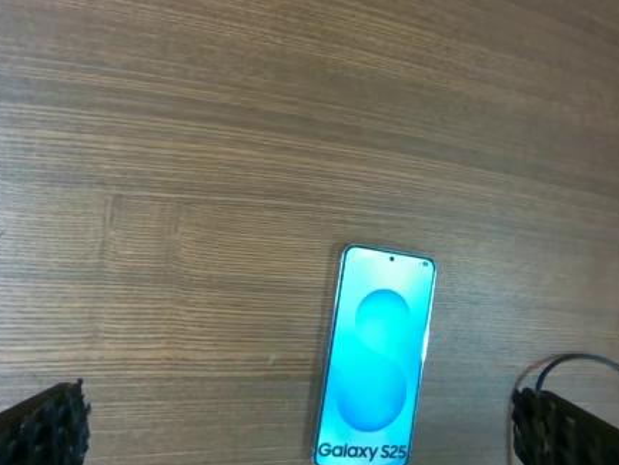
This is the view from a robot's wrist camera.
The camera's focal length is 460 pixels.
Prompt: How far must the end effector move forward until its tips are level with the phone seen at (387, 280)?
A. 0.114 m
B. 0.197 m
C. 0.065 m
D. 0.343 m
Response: B. 0.197 m

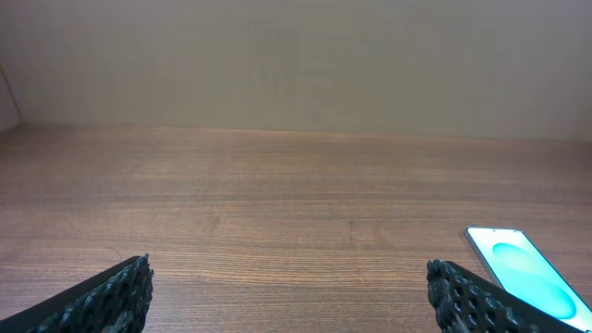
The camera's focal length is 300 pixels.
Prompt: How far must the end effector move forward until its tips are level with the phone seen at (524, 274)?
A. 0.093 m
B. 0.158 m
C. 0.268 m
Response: B. 0.158 m

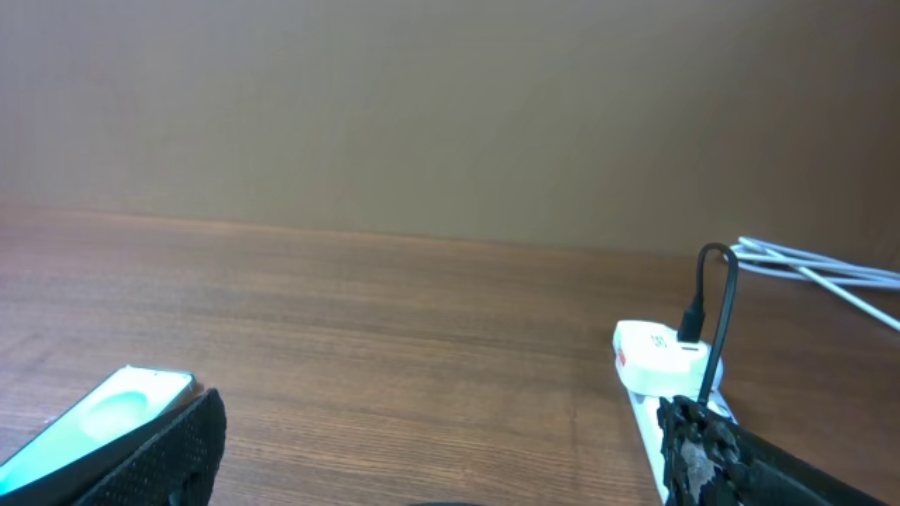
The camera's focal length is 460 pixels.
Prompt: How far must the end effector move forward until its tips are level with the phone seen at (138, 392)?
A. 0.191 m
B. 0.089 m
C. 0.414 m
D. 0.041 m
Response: A. 0.191 m

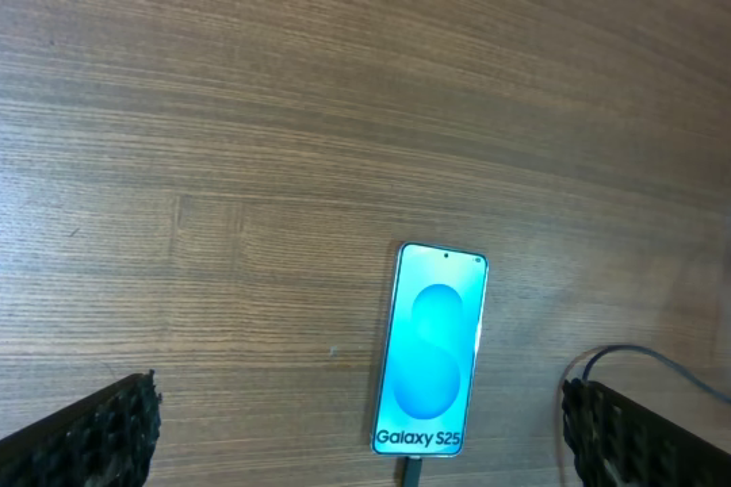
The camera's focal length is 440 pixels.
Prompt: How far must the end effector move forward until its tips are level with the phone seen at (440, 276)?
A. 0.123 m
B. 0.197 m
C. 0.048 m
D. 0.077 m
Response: B. 0.197 m

